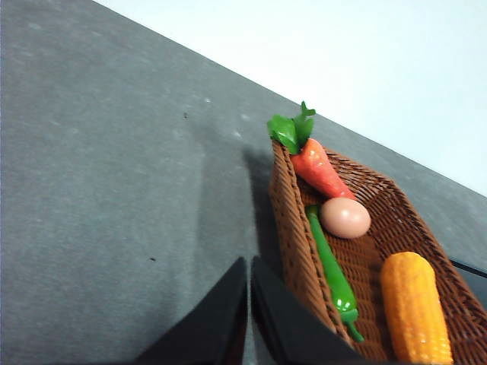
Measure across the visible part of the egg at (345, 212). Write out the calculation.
Real size ~ 4.4 cm
Opposite edges: (345, 198), (345, 238)
Size in pixels = 238 - 198 = 40 px
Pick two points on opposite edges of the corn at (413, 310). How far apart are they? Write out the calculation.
Real size ~ 4.3 cm
Opposite edges: (387, 316), (439, 305)
Size in pixels = sqrt((439 - 387)**2 + (316 - 305)**2) = 53 px
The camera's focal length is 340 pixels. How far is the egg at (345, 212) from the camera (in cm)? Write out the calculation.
Distance = focal length * real size / size in pixels = 340 * 4.4 / 40 = 37.4 cm
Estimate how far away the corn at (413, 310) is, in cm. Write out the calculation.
Distance = focal length * real size / size in pixels = 340 * 4.3 / 53 = 27.6 cm
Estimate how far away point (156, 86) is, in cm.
49.4
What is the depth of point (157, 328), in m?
0.224
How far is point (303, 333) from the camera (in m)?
0.075
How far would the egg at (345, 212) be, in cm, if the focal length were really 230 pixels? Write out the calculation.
Distance = focal length * real size / size in pixels = 230 * 4.4 / 40 = 25.3 cm
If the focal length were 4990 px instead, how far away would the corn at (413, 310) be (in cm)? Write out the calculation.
Distance = focal length * real size / size in pixels = 4990 * 4.3 / 53 = 404.8 cm
